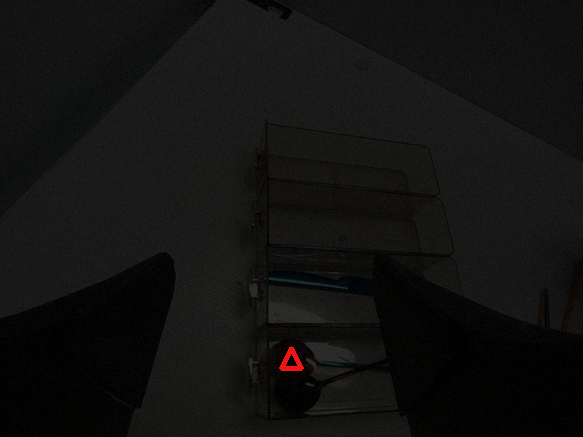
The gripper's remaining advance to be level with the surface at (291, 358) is 3.7cm.
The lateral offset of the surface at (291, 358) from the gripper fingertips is 1.2cm right.
